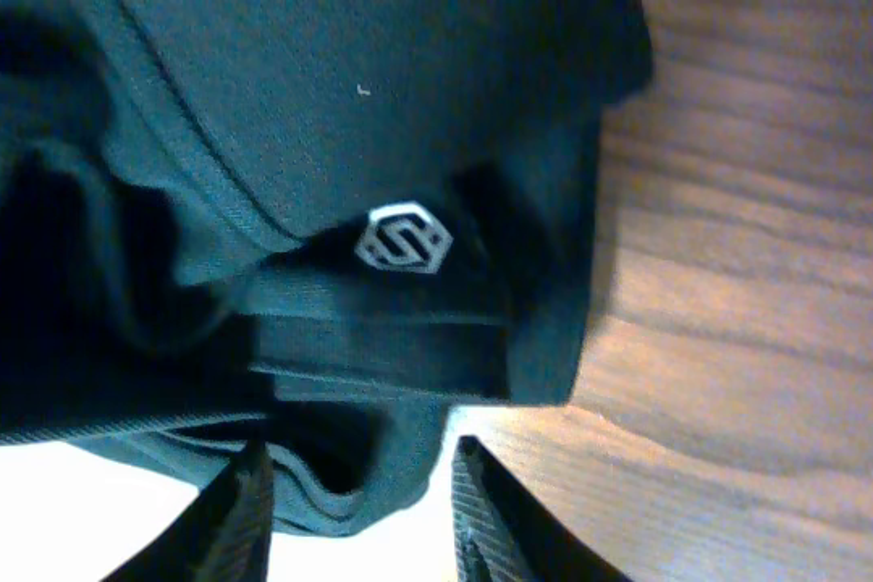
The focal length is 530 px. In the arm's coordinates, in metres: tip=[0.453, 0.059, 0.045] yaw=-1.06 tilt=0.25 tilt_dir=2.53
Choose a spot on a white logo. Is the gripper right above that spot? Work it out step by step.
White logo: at (404, 243)
Where the gripper would land: (406, 314)
Offset right in the image ≈ 0.002 m
Offset up in the image ≈ 0.034 m
Image right, in the arm's axes = (cos(yaw), sin(yaw)) = (cos(-1.06), sin(-1.06)) = (0.489, -0.872)
Image up, in the arm's axes = (-sin(yaw), cos(yaw)) = (0.872, 0.489)
Move = offset right × image right + offset up × image up = 0.002 × (0.489, -0.872) + 0.034 × (0.872, 0.489) = (0.031, 0.015) m
New position = tip + move = (0.453, 0.059) + (0.031, 0.015) = (0.484, 0.074) m
Distance to move = √(0.031² + 0.015²) = 0.034 m
Lined up (within 0.02 m)? 0.034 ≥ 0.02, so no
